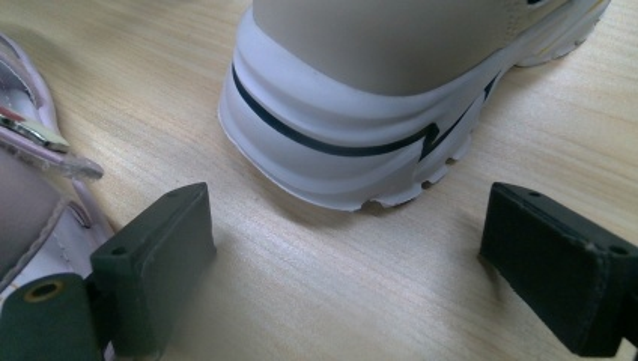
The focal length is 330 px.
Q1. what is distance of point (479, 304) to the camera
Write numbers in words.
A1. nine centimetres

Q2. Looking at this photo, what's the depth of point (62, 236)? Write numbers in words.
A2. nine centimetres

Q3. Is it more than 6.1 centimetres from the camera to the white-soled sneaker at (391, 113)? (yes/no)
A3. yes

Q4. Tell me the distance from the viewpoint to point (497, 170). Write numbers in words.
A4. eleven centimetres

